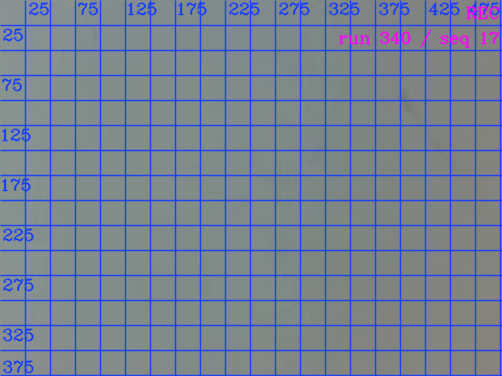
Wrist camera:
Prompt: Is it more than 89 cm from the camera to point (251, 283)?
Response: no

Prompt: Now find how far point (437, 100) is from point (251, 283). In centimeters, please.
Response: 14.4

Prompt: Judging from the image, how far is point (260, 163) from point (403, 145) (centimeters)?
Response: 7.8

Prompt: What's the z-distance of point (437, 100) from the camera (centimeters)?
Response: 54.1

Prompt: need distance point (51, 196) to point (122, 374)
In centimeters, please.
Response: 9.9

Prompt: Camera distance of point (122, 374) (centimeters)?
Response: 49.4

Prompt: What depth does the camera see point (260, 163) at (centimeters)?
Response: 52.4

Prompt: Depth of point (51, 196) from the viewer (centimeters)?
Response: 50.9

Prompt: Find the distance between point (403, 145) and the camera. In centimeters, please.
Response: 53.3

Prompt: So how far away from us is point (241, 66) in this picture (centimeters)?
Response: 53.4

